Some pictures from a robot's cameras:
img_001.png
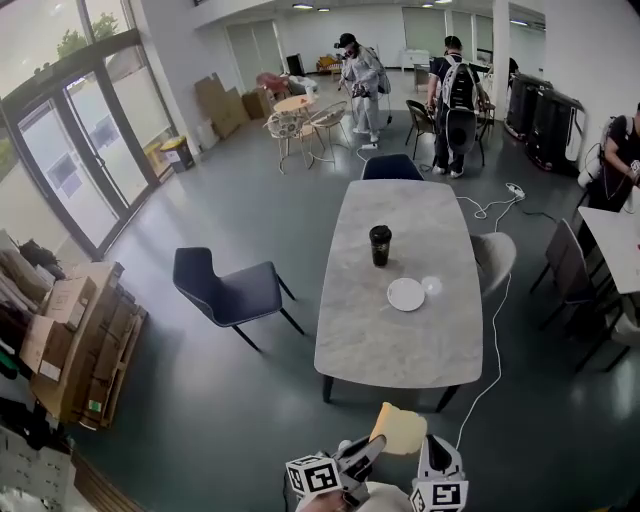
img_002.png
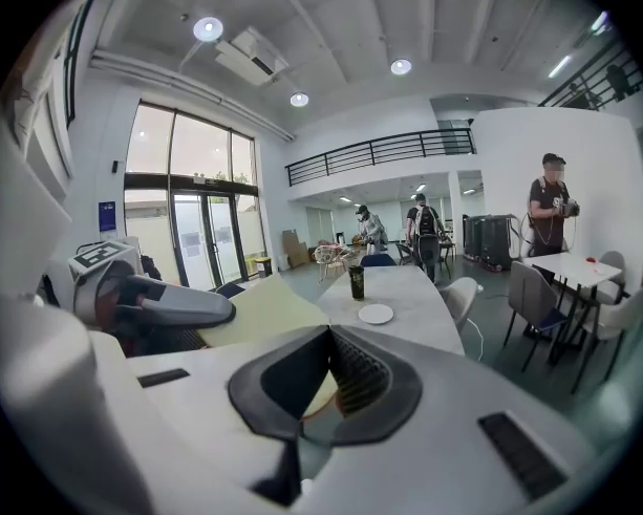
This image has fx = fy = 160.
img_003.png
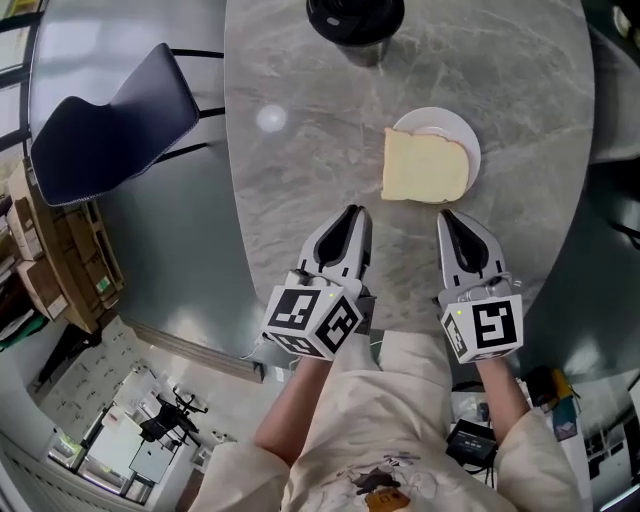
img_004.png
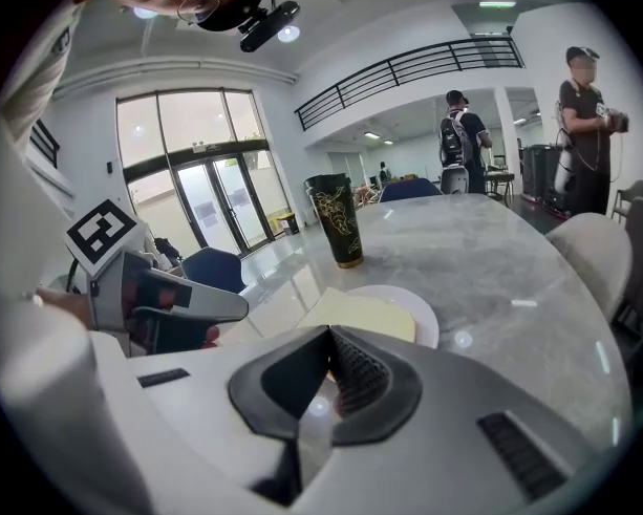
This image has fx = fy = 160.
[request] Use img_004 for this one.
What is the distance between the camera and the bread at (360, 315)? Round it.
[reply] 19 centimetres
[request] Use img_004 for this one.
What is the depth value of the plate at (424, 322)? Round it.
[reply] 15 centimetres
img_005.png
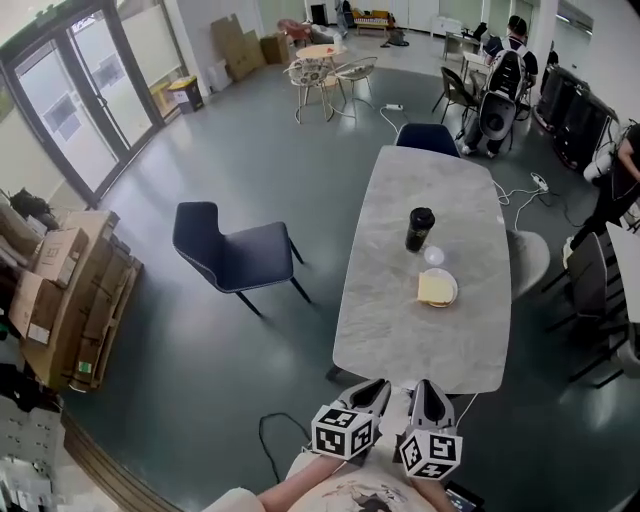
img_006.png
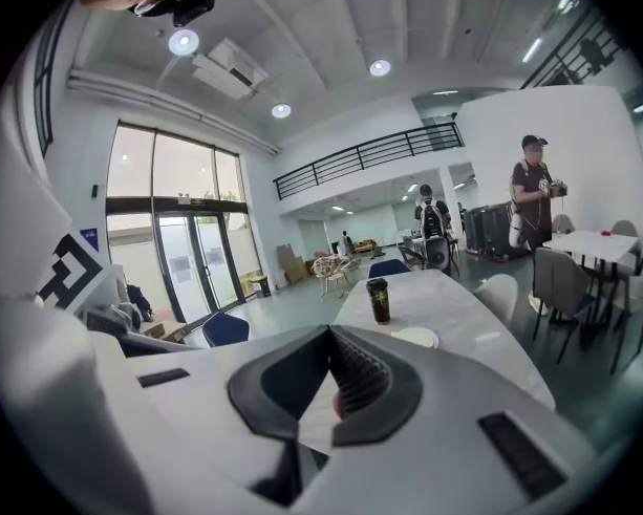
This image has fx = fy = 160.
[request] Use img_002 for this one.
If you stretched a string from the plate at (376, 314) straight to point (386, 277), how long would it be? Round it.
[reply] 51 centimetres
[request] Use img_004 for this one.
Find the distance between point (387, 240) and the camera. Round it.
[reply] 39 centimetres
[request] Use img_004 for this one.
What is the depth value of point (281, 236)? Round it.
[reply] 438 centimetres
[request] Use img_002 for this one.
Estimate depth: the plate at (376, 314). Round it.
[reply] 67 centimetres
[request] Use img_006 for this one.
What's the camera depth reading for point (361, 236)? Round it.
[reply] 670 centimetres
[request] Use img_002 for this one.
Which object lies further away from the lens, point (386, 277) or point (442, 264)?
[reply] point (442, 264)
